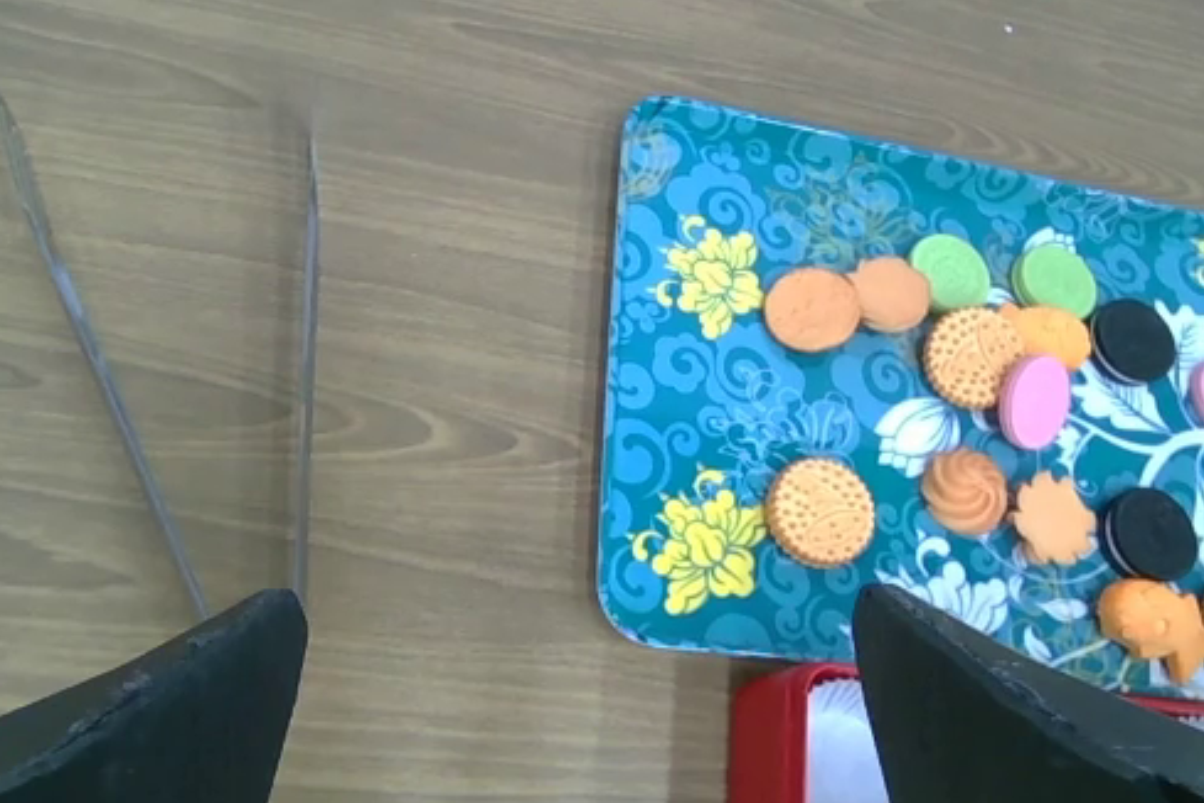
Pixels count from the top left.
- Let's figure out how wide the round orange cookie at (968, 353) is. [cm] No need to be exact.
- 4 cm
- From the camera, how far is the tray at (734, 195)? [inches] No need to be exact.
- 18 in
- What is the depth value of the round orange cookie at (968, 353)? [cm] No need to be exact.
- 45 cm
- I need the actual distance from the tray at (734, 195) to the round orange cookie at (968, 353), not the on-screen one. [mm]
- 134 mm
